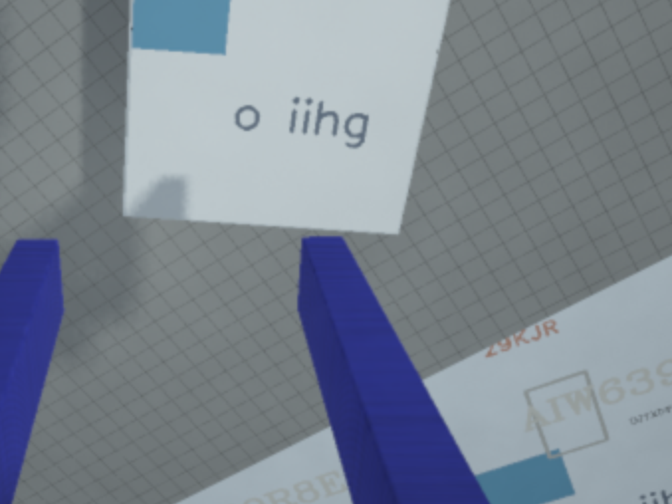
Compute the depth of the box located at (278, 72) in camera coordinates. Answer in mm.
Close to 154 millimeters.
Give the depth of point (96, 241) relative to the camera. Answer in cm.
That's 24.5 centimeters.
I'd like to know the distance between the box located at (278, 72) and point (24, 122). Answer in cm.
The distance is about 11.2 centimeters.
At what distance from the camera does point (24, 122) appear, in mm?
It's 215 millimeters away.
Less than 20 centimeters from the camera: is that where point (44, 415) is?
Nope
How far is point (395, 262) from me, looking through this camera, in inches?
Roughly 10.7 inches from the viewpoint.
